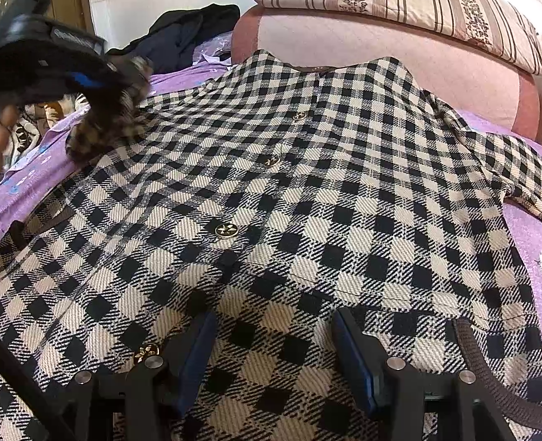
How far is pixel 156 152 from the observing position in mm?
243

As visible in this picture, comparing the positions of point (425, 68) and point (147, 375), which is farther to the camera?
point (425, 68)

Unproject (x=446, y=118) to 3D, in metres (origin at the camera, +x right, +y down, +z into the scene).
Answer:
(0.220, -0.135, 0.251)

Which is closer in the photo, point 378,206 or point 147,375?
point 147,375

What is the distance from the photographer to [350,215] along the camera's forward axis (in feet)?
0.51

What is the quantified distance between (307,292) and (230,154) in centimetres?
15.2

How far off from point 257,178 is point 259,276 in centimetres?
9.1

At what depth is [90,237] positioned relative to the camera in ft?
0.55

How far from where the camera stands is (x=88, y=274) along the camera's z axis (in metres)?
0.14

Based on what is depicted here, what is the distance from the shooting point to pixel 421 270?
0.13m

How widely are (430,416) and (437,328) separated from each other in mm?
46

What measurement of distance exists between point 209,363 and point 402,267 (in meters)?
0.11

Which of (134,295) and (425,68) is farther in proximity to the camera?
(425,68)

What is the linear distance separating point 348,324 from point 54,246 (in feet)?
0.72

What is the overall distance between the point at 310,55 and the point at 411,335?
575mm

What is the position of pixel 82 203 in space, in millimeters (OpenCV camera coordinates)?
(-175, -20, 190)

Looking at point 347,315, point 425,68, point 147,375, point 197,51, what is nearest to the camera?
point 147,375

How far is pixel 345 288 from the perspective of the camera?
0.402 feet

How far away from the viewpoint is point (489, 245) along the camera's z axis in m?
0.12

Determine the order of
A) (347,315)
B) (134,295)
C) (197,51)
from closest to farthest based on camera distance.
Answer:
(347,315) < (134,295) < (197,51)

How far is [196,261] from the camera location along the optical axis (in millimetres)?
144

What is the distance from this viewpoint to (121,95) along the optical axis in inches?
7.32

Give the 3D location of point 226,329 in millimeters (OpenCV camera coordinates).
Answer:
(-22, 52, 115)
